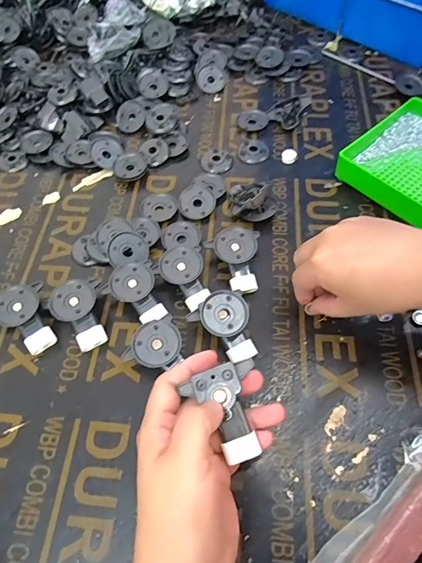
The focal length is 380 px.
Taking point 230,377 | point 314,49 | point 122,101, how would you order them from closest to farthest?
1. point 230,377
2. point 122,101
3. point 314,49

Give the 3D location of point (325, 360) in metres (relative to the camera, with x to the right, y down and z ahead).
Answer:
(0.106, 0.073, 0.350)

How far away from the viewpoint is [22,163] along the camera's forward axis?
50.3 centimetres

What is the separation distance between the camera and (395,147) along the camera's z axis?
462mm

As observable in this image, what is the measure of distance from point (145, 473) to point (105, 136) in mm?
431

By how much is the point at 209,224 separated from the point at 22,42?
0.489m

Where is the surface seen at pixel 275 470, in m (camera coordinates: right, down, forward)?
(0.052, 0.153, 0.305)

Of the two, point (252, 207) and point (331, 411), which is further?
point (252, 207)

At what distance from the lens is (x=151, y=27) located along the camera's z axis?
621mm

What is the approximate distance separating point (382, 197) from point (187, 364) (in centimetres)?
28.6

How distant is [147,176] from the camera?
482 millimetres

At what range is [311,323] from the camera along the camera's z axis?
369mm

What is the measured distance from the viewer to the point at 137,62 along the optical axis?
1.901ft

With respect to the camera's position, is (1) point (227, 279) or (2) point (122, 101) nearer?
(1) point (227, 279)

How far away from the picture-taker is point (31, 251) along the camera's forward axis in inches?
16.91

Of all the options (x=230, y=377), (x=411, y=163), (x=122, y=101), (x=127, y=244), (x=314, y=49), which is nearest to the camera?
(x=230, y=377)

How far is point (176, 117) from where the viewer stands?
19.99 inches

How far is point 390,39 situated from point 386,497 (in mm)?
610

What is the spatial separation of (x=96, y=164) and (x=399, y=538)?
483 millimetres

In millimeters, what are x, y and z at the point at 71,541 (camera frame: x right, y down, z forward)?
(-105, 196, 286)

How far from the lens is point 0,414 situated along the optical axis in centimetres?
33.9

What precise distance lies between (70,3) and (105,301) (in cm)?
59.8

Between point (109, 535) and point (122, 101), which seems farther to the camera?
point (122, 101)
